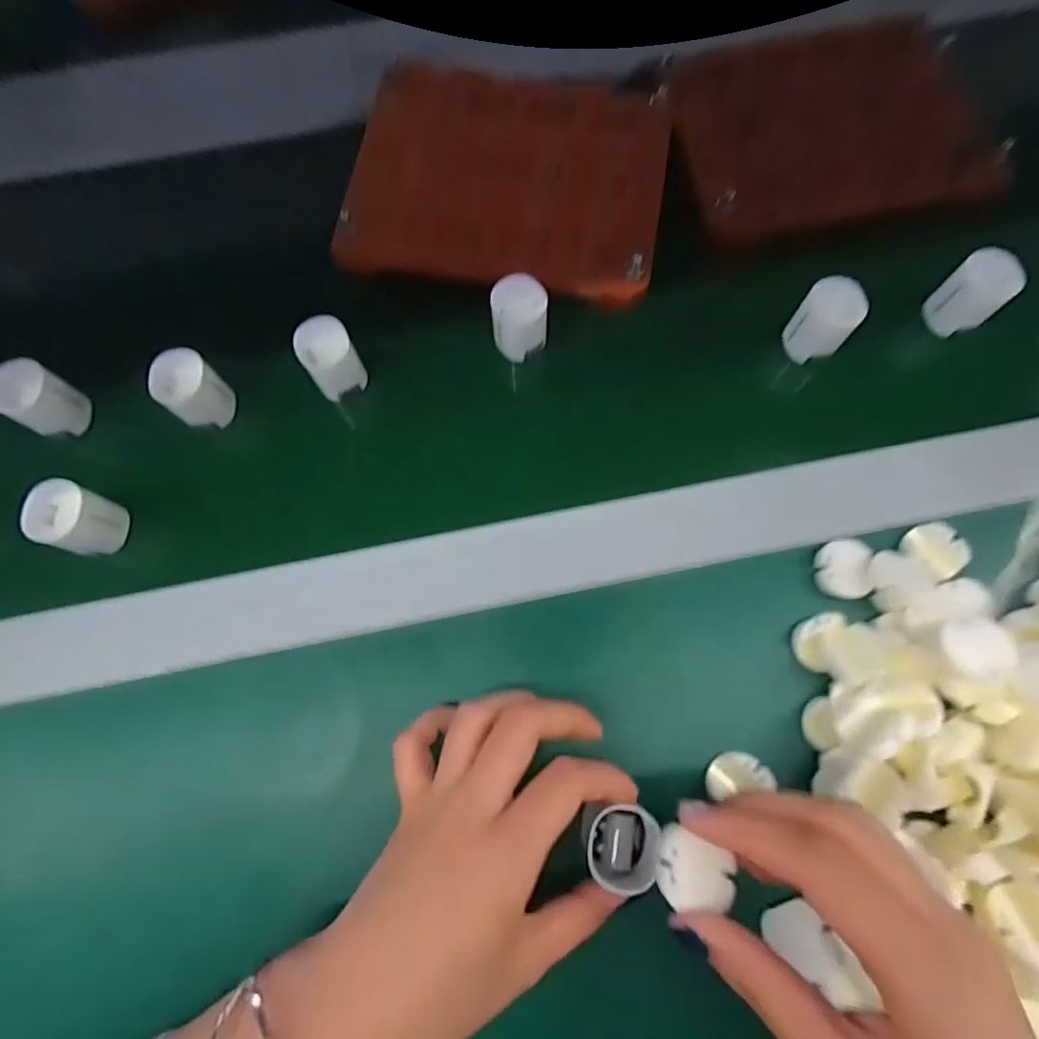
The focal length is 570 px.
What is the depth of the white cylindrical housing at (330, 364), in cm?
31.1
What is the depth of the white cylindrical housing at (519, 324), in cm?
31.4
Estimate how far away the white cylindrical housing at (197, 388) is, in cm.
30.7
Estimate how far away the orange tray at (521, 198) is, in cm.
35.1
